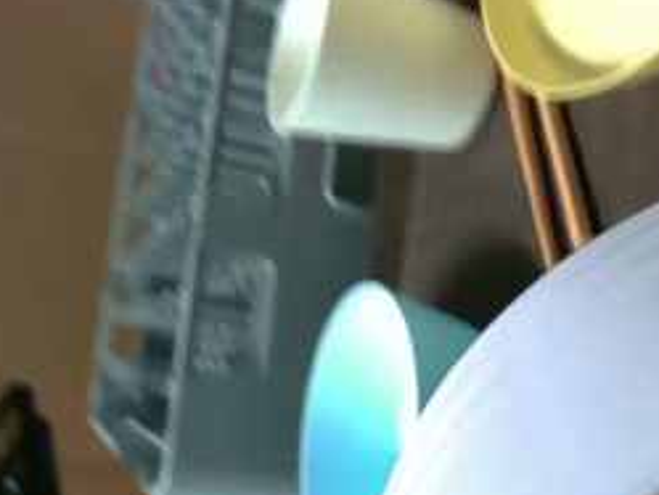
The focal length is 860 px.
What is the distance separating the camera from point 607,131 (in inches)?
11.16

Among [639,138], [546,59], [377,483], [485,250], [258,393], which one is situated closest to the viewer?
[639,138]

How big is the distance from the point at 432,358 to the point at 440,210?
0.384 ft

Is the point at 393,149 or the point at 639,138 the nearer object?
the point at 639,138

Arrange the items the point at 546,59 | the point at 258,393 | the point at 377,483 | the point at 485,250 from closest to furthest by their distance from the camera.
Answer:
the point at 546,59
the point at 485,250
the point at 377,483
the point at 258,393

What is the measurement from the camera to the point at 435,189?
15.94 inches

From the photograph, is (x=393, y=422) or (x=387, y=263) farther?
(x=387, y=263)

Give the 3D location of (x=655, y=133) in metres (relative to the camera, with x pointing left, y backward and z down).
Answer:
(-0.099, -0.261, -0.034)

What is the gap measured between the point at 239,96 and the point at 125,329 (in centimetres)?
48.4

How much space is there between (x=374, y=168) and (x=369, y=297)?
0.488ft

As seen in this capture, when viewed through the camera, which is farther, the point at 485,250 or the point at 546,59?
the point at 485,250

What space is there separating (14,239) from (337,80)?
2.589 ft

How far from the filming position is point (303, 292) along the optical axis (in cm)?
45.4

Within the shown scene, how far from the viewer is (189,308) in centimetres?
43.9

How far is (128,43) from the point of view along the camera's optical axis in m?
1.10

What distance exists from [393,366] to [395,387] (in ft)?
0.04

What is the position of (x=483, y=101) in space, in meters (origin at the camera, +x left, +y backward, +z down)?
(-0.065, -0.366, -0.060)

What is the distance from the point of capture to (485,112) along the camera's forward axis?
36.9cm

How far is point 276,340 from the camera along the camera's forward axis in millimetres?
447

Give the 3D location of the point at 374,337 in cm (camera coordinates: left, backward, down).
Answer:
(-2.0, -36.8, 3.9)

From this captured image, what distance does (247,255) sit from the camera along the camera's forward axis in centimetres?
44.9

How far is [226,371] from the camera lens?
439mm

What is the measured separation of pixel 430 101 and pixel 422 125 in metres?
0.01
